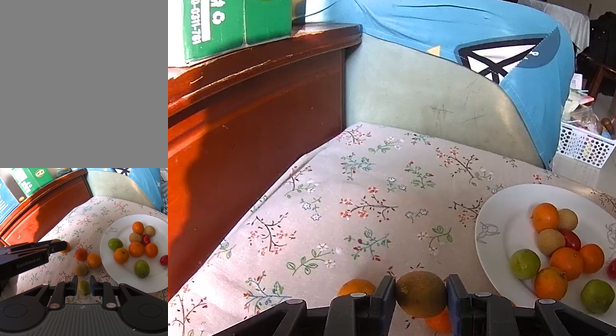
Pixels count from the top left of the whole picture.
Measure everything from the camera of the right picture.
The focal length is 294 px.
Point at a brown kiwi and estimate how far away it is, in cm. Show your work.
Pixel: (421, 294)
Endpoints: (421, 271), (421, 318)
Size in pixels = 318 − 271 = 47 px
Actual size ≈ 2.5 cm
Distance = focal length × actual size ÷ size in pixels = 294 × 2.5 ÷ 47 = 15.6 cm
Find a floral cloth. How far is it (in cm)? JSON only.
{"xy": [345, 195], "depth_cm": 31.8}
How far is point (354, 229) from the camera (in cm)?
28.7
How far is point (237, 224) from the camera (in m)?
0.274
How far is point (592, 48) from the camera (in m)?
1.869
